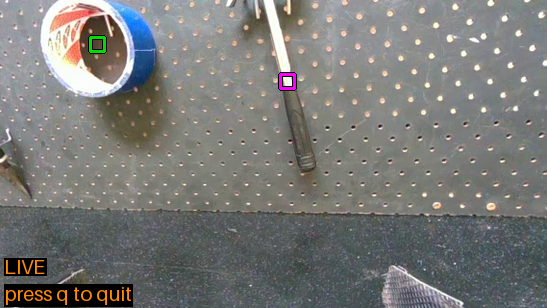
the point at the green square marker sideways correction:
left: 152 mm
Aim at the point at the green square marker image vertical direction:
up
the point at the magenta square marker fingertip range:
241 mm
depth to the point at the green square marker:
328 mm
